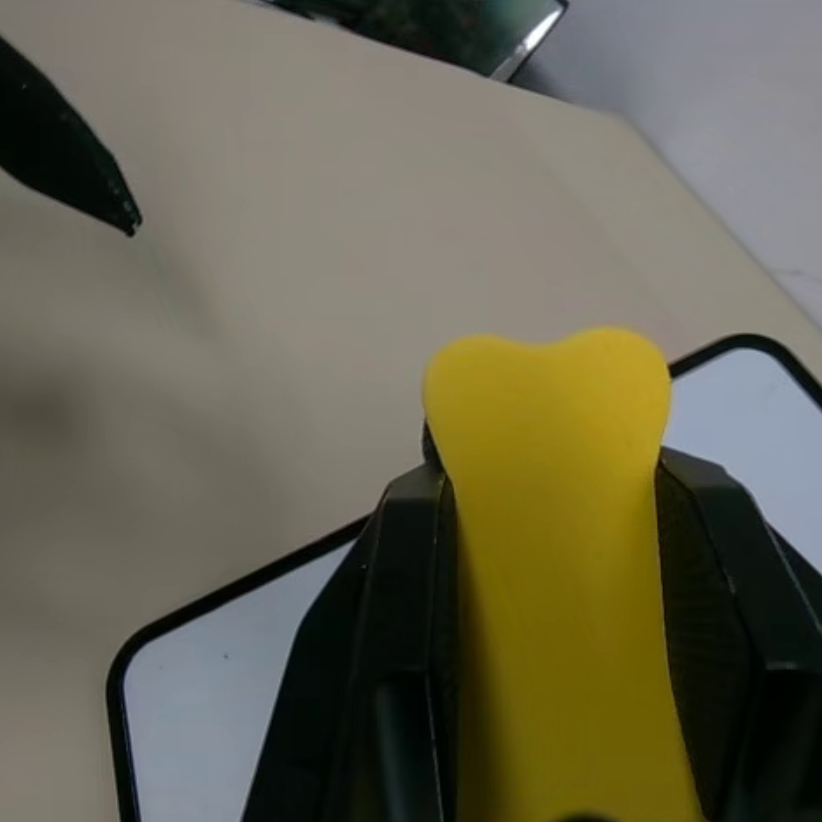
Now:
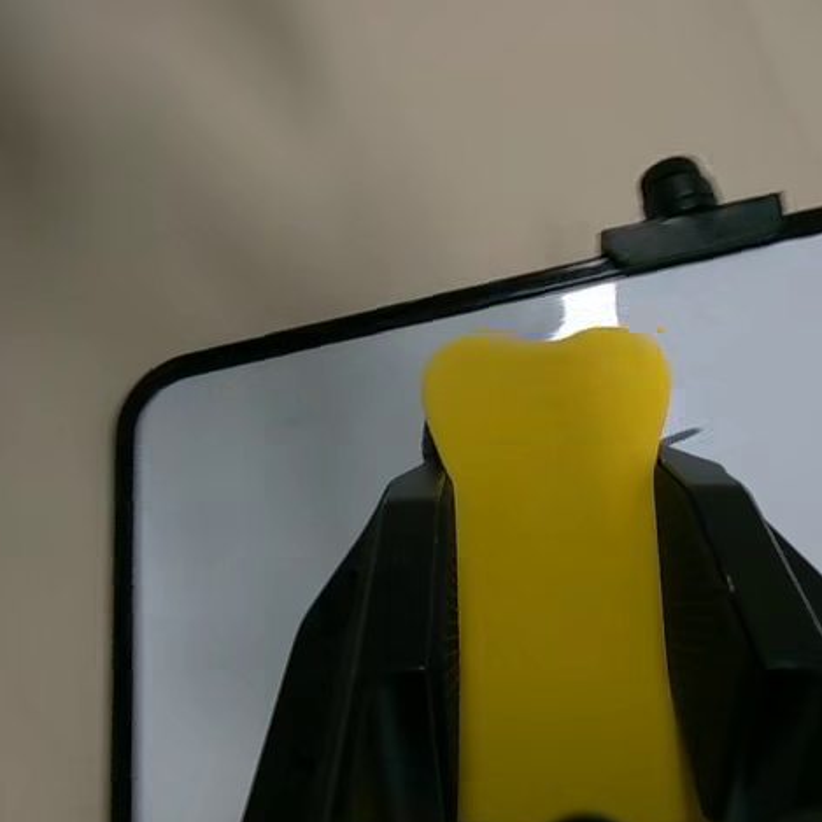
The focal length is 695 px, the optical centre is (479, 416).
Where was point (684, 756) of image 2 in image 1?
on the gripper
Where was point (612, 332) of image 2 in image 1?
moved
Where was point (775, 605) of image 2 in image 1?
on the gripper
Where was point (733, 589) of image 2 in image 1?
on the gripper
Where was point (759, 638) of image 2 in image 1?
on the gripper
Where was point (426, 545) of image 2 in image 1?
on the gripper
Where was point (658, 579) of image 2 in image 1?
on the gripper
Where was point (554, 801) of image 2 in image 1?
moved
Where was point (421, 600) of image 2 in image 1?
on the gripper
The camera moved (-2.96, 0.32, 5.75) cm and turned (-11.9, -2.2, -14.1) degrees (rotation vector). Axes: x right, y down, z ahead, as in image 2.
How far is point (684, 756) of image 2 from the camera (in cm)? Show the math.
Match in image 1: it moves with the camera, so can't triangulate
Depth by eye ≈ 7.5 cm
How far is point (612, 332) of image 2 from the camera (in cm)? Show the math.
Match in image 1: it moved, so can't triangulate
Depth by eye ≈ 9.7 cm
